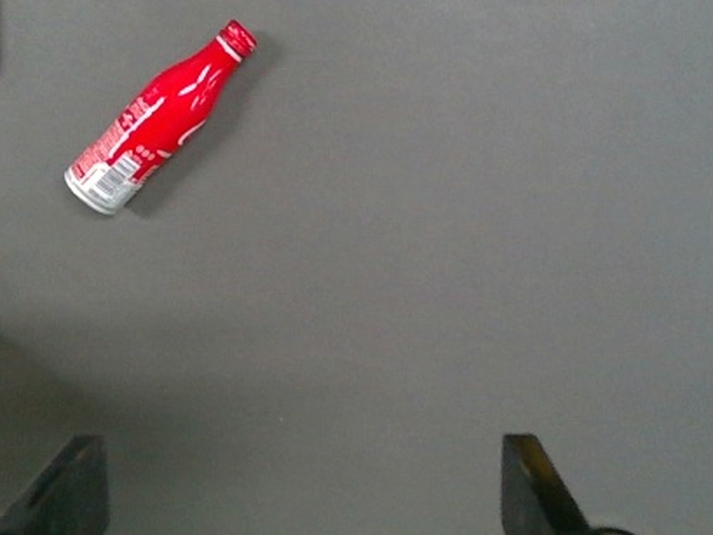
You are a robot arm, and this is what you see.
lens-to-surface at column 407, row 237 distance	59.0 centimeters
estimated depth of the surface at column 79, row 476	12.8 centimeters
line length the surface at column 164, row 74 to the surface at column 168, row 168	9.2 centimeters
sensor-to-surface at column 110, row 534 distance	64.1 centimeters
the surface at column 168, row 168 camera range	56.9 centimeters
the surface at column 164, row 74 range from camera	50.4 centimeters
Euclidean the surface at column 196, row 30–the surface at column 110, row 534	46.8 centimeters
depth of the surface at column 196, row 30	54.6 centimeters
